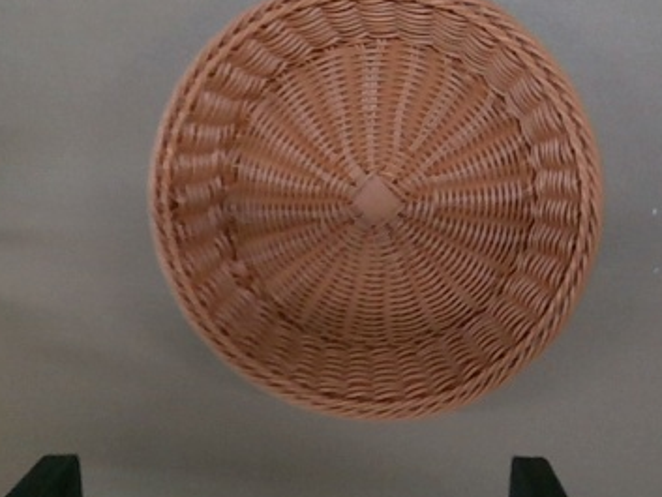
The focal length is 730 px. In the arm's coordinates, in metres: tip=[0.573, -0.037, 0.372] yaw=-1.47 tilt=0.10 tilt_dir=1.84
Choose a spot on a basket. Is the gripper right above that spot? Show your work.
Basket: at (377, 192)
Where the gripper would land: (385, 217)
Gap right in the image ≈ -0.005 m
Gap up in the image ≈ 0.019 m
Image right, in the arm's axes = (cos(yaw), sin(yaw)) = (cos(-1.47), sin(-1.47)) = (0.101, -0.995)
Image up, in the arm's axes = (-sin(yaw), cos(yaw)) = (0.995, 0.101)
Move = gap right * image right + gap up * image up = -0.005 * (0.101, -0.995) + 0.019 * (0.995, 0.101) = (0.018, 0.007) m
New position = tip + move = (0.573, -0.037) + (0.018, 0.007) = (0.591, -0.030) m
Length of the move = sqrt(0.018^2 + 0.007^2) = 0.019 m
Lined up (within 0.02 m)? 0.019 < 0.02, so yes
